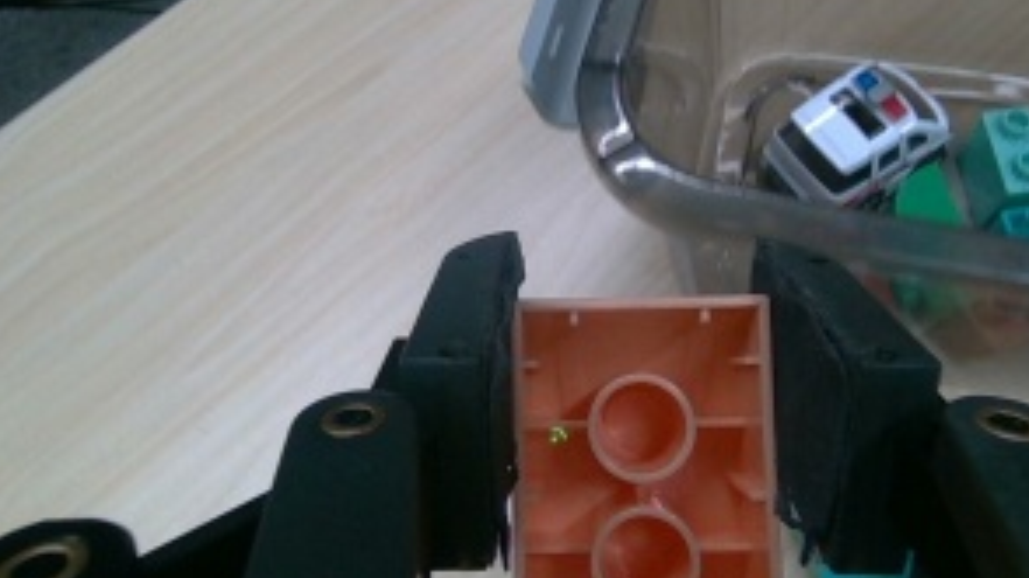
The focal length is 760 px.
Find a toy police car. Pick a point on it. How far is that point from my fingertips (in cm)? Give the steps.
Where the fingertips would meet: pixel (634, 313), depth: about 11.4 cm
Toy police car: pixel (866, 131), depth: about 25.1 cm
Forward = object depth - fingertip depth = 25.1 - 11.4 = 13.7 cm
Right of the fingertips: about 8.8 cm
Down from the fingertips: about -5.1 cm
Straight-line distance = sqrt(forward^2 + right^2 + down^2) = sqrt(13.7^2 + 8.8^2 + (-5.1)^2) = 17.1 cm
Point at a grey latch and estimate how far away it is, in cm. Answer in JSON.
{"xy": [558, 33], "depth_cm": 19.3}
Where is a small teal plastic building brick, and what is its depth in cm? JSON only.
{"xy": [1016, 162], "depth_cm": 24.4}
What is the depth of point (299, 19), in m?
0.365
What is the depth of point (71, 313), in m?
0.316
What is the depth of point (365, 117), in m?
0.335
